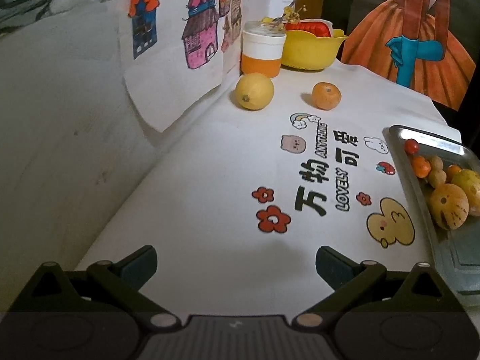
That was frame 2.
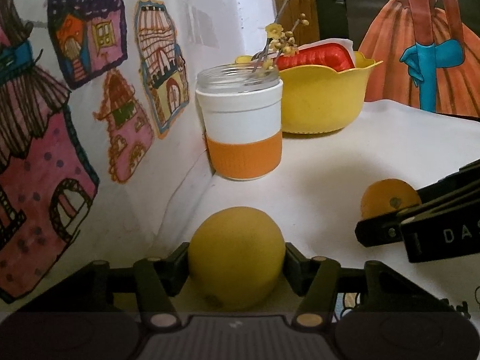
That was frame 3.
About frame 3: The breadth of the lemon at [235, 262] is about 2.0 in.
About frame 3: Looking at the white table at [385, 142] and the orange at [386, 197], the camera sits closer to the orange.
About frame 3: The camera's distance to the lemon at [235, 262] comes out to 4.5 in.
